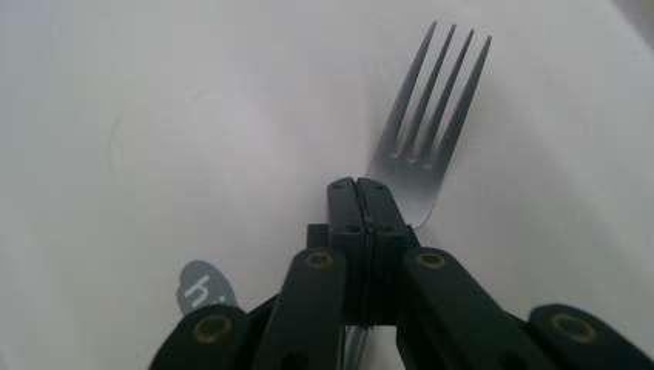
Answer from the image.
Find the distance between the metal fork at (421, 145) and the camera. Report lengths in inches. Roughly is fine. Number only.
5
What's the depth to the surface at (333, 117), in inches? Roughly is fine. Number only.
5
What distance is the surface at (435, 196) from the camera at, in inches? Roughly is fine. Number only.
5
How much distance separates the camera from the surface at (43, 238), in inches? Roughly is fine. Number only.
5
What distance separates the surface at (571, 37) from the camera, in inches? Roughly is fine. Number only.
5
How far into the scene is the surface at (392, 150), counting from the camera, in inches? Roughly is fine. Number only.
5
